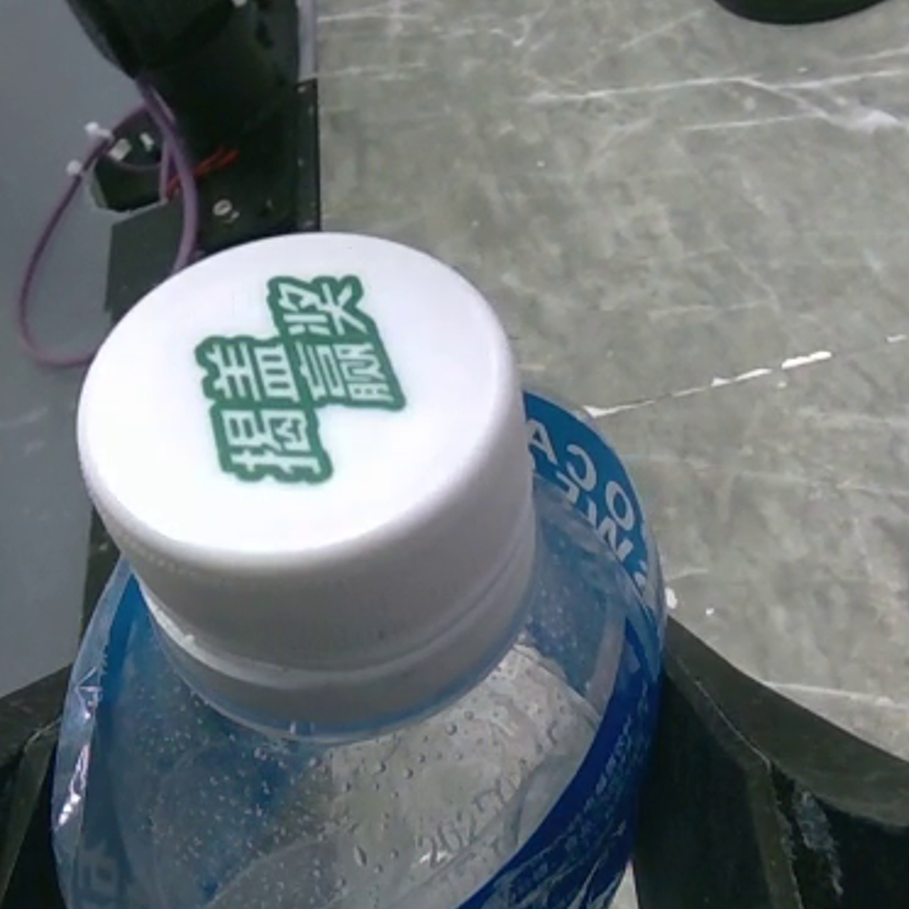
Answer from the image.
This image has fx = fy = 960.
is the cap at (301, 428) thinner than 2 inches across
yes

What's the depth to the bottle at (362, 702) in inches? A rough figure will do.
Approximately 3 inches.

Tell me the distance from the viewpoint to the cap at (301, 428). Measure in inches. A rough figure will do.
The camera is 2 inches from the cap at (301, 428).

